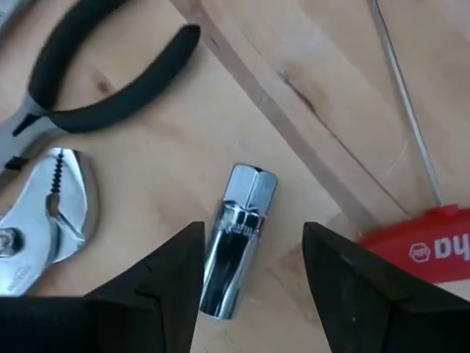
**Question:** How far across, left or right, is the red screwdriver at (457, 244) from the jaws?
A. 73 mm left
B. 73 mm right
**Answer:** B

